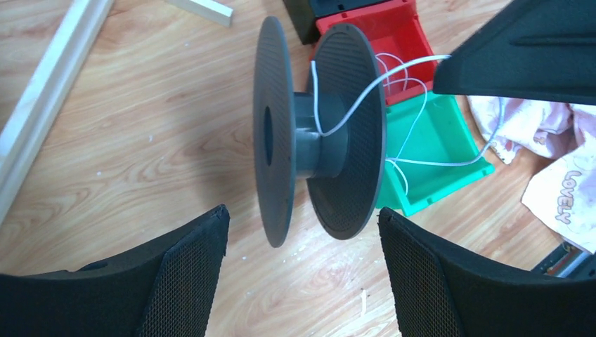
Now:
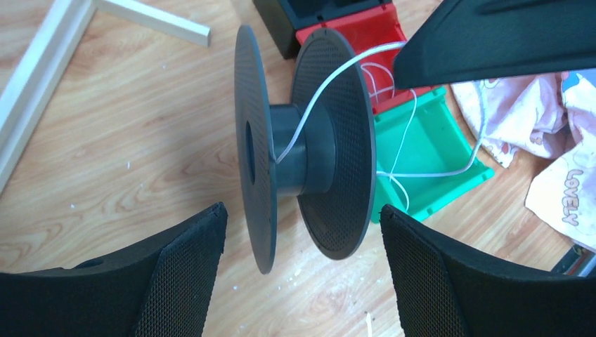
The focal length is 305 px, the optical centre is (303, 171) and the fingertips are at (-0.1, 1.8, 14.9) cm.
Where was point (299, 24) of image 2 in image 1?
[320, 12]
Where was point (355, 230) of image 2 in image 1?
[360, 215]
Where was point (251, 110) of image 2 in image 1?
[274, 99]
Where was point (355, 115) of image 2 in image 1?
[369, 110]
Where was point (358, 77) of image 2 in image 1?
[374, 74]
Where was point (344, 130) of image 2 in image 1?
[358, 122]
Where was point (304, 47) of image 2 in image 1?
[325, 38]
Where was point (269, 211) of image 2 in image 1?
[286, 193]
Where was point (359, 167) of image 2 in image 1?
[369, 157]
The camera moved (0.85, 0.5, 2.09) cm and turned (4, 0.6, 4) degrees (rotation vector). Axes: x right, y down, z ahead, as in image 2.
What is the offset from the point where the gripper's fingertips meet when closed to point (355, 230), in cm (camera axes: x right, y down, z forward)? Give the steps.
Match in image 1: (360, 215)
Lens distortion: small
Without the rotation = (360, 215) rotated by (-4, -0.6, -4) degrees = (361, 233)
Parallax in x = 361 - 355 = 6 px, too small to triangulate
Estimated depth ≈ 20.8 cm
Right of the camera = (x - centre x) × depth / focal length = (355 - 303) × 20.8 / 305 = 3.5 cm
Down from the camera = (y - centre y) × depth / focal length = (230 - 171) × 20.8 / 305 = 4.0 cm
From the fingertips = (right, down, depth) - fingertips = (3.5, 4.0, 20.8) - (-0.1, 1.8, 14.9) = (3.6, 2.2, 5.9) cm
Between the fingers? no
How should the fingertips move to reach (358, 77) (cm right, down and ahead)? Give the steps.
Match in image 1: (374, 74)
Lens distortion: small
Without the rotation = (374, 74) rotated by (-4, -0.6, -4) degrees = (363, 93)
Parallax in y = 93 - 77 = 16 px
Pixels from centre = 93 - 171 = -78 px
Depth = (focal length × move down - pixels from centre × move ahead) / parallax = (305 × 0.5 - (-78) × 2.09) / 16 = (152.5 - (-163.02)) / 16 = 315.52 / 16 = 19.7 cm
Right of the camera = (x - centre x) × depth / focal length = (358 - 303) × 19.7 / 305 = 3.6 cm
Down from the camera = (y - centre y) × depth / focal length = (77 - 171) × 19.7 / 305 = -6.1 cm
From the fingertips = (right, down, depth) - fingertips = (3.6, -6.1, 19.7) - (-0.1, 1.8, 14.9) = (3.7, -7.9, 4.8) cm
Between the fingers? no
